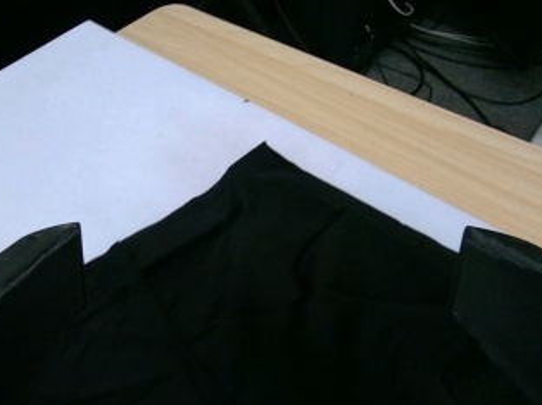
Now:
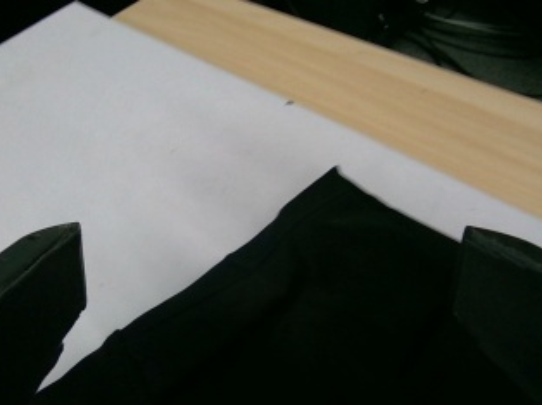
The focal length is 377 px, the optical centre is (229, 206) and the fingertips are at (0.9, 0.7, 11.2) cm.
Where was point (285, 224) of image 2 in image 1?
[228, 178]
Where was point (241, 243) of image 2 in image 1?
[202, 192]
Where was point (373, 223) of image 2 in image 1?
[286, 177]
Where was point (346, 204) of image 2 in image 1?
[269, 165]
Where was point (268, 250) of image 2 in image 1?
[217, 193]
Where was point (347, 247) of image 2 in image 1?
[268, 192]
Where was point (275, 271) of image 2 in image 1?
[220, 206]
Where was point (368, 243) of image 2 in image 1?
[281, 190]
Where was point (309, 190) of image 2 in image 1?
[246, 156]
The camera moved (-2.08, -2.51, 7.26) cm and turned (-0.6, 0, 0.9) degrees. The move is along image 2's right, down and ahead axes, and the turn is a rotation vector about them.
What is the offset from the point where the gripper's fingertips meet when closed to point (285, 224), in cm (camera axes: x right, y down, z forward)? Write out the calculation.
Match in image 1: (228, 178)
Lens distortion: small
Corrected for the turn = (228, 178) rotated by (0.6, 0, -0.9) degrees = (228, 174)
Shift in x = 228 - 285 = -57 px
Pixels from centre = 228 - 229 = -1 px
Depth = (focal length × move right - pixels from centre × move ahead) / shift = (377 × (-2.08) - (-1) × 7.26) / (-57) = (-784.16 - (-7.26)) / (-57) = -776.9 / (-57) = 13.6 cm
Right of the camera = (x - centre x) × depth / focal length = (285 - 229) × 13.6 / 377 = 2.0 cm
Down from the camera = (y - centre y) × depth / focal length = (224 - 206) × 13.6 / 377 = 0.6 cm
From the fingertips = (right, down, depth) - fingertips = (2.0, 0.6, 13.6) - (0.9, 0.7, 11.2) = (1.1, -0.1, 2.4) cm
Would closing now pinch that exact spot? no
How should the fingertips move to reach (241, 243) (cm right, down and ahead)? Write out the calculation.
Match in image 1: (202, 192)
Lens distortion: small
Corrected for the turn = (202, 192) rotated by (0.6, 0, -0.9) degrees = (202, 188)
Shift in y = 188 - 243 = -55 px
Pixels from centre = 188 - 206 = -18 px
Depth = (focal length × move down - pixels from centre × move ahead) / shift = (377 × (-2.51) - (-18) × 7.26) / (-55) = (-946.27 - (-130.68)) / (-55) = -815.59 / (-55) = 14.8 cm
Right of the camera = (x - centre x) × depth / focal length = (241 - 229) × 14.8 / 377 = 0.5 cm
Down from the camera = (y - centre y) × depth / focal length = (243 - 206) × 14.8 / 377 = 1.5 cm
From the fingertips = (right, down, depth) - fingertips = (0.5, 1.5, 14.8) - (0.9, 0.7, 11.2) = (-0.4, 0.8, 3.6) cm
Would closing now pinch that exact spot? no
